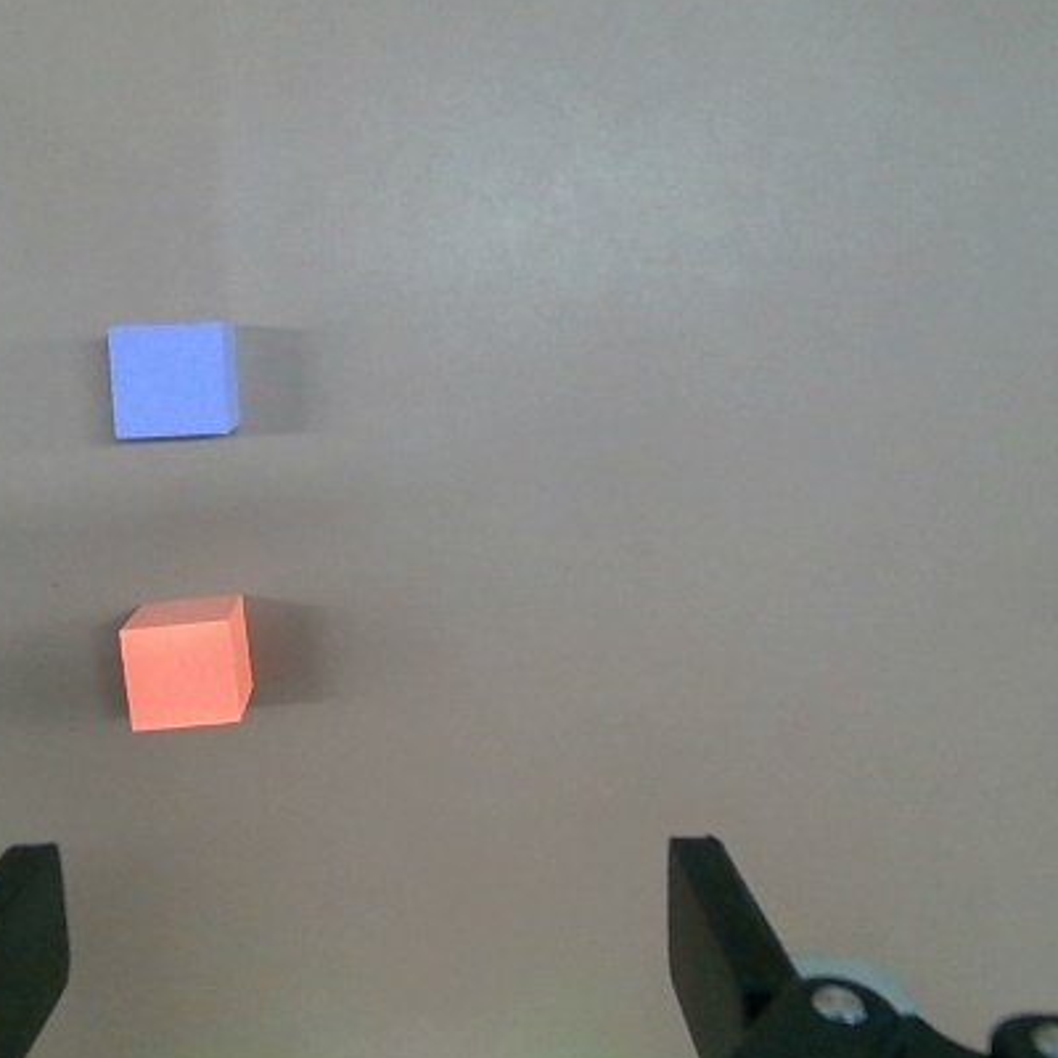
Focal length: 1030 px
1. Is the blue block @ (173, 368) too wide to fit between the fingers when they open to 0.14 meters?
no
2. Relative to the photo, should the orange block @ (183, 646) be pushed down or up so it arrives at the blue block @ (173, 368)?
up
